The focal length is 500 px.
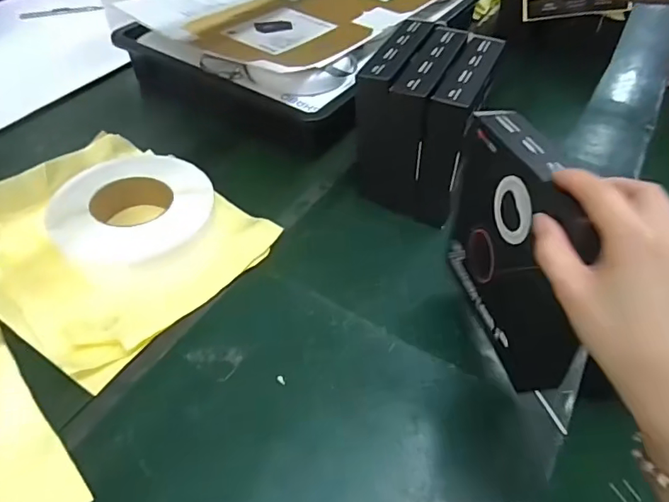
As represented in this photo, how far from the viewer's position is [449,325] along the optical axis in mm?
459

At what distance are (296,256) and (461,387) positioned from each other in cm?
20.1

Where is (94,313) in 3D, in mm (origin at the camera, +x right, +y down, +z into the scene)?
(-221, 58, 471)

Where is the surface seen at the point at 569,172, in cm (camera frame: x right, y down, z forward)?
(13.9, -4.6, 29.3)

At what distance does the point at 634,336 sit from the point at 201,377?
0.327 metres

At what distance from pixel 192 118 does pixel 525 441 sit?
58.9cm

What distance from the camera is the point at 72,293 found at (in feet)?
1.595

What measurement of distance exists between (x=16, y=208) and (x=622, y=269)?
0.580m

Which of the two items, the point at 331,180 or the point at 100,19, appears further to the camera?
the point at 100,19

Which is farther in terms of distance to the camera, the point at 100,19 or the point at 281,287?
the point at 100,19

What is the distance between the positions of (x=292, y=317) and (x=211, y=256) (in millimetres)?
107

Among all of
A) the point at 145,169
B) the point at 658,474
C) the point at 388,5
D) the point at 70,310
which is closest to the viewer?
the point at 658,474

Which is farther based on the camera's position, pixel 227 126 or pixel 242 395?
pixel 227 126

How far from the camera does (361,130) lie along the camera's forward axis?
0.531 metres

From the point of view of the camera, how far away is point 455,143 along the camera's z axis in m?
0.475

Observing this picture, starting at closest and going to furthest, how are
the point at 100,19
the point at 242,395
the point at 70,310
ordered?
the point at 242,395 → the point at 70,310 → the point at 100,19

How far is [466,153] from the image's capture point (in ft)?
1.559

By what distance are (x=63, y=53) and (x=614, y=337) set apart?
855mm

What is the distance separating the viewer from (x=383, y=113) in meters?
0.499

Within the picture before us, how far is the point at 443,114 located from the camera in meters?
0.463

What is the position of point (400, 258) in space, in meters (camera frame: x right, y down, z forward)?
(0.068, 0.007, 0.511)

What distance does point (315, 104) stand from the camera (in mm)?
627

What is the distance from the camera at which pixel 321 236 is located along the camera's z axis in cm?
52.9
